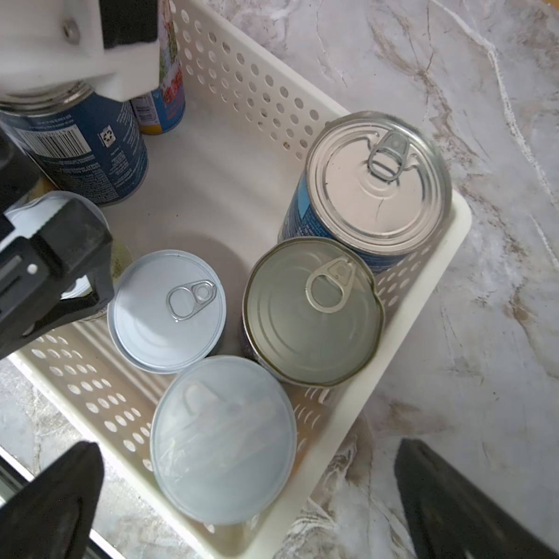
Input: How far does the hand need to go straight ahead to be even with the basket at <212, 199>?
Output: 22.5cm
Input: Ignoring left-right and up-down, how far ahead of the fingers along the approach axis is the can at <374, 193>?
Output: 12.2cm
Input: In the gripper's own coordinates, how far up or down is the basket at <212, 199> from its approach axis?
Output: up: 1.9cm
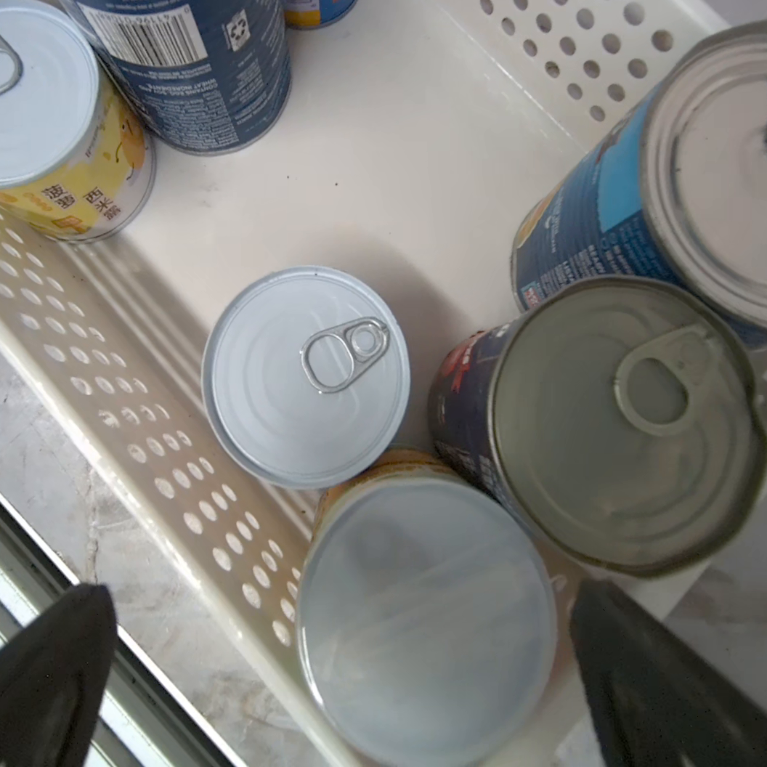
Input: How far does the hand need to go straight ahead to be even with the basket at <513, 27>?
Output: 21.2cm
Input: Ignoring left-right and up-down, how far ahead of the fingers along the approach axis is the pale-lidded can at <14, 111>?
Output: 14.0cm
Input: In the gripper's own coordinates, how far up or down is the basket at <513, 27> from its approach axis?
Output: up: 10.4cm
